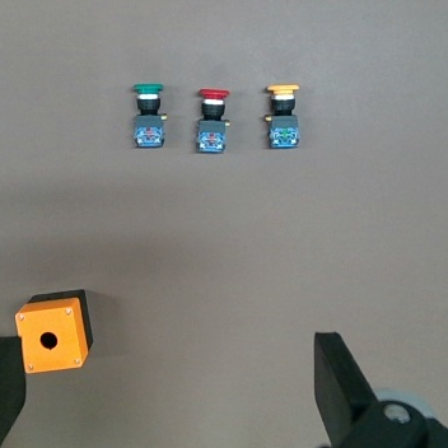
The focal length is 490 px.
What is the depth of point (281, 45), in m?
0.620
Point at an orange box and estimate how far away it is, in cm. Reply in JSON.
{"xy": [52, 321], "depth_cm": 60.8}
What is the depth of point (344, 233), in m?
0.647
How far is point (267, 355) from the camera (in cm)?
66.9
